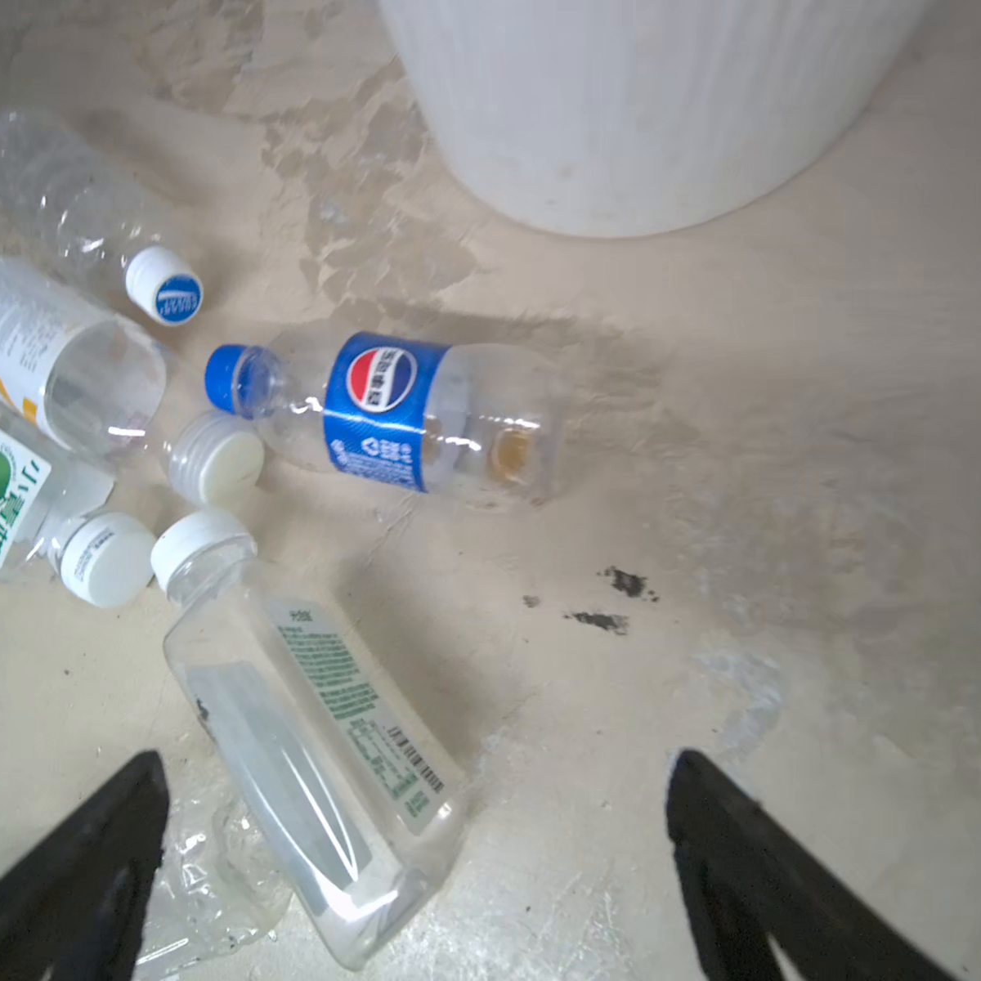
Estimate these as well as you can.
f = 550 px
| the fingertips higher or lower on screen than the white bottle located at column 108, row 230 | Lower. |
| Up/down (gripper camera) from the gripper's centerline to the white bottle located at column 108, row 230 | Up. |
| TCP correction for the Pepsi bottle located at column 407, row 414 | Left 0.5 centimetres and up 2.0 centimetres. |
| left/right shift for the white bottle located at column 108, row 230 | Left 15.8 centimetres. |
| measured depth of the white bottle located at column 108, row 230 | 27.7 centimetres. |
